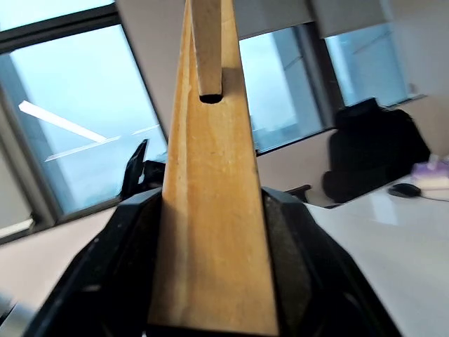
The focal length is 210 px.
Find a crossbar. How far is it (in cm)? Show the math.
Location: (209, 48)
Opposite edges: (196, 52), (221, 51)
Size in pixels = √((221 - 196)² + (52 - 51)²) = 25 px
Real size ≈ 1.1 cm
Distance = focal length · real size / size in pixels = 210 · 1.1 / 25 = 9.2 cm
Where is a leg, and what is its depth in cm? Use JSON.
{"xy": [210, 210], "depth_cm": 8.2}
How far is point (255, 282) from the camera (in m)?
0.07
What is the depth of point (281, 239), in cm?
6.9
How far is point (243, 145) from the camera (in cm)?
9.3
